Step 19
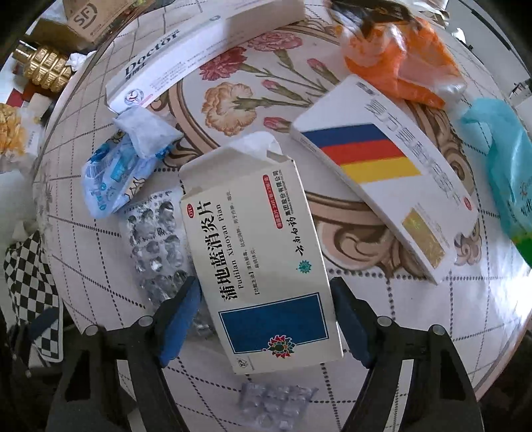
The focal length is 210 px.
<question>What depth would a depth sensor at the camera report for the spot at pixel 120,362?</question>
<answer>Approx. 14.3 centimeters.</answer>
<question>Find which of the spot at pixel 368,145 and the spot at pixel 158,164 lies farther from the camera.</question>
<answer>The spot at pixel 158,164.</answer>
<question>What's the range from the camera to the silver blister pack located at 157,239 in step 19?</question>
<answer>Approx. 12.8 centimeters.</answer>
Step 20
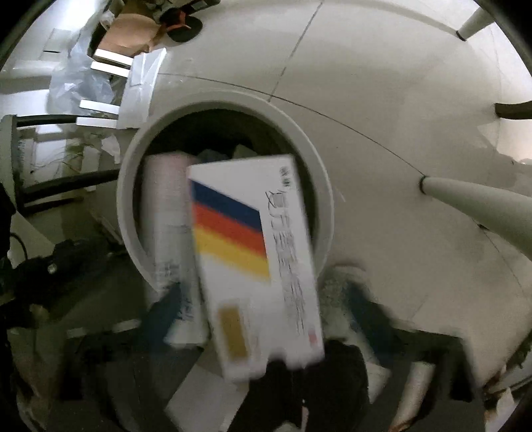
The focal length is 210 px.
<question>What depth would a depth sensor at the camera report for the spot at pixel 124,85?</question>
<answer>Approx. 38.9 centimeters.</answer>
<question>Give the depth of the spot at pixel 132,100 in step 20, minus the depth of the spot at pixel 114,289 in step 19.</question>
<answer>26.2 centimeters.</answer>
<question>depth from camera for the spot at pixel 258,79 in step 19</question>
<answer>Approx. 13.0 centimeters.</answer>
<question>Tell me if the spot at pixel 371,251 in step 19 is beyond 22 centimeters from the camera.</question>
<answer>Nope.</answer>
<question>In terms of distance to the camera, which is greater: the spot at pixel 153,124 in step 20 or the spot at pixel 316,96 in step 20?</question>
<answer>The spot at pixel 316,96 in step 20.</answer>
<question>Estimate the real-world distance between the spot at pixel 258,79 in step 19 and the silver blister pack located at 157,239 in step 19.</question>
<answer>Approx. 14.1 centimeters.</answer>
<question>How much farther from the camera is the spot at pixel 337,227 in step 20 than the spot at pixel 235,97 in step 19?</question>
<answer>27.2 centimeters.</answer>
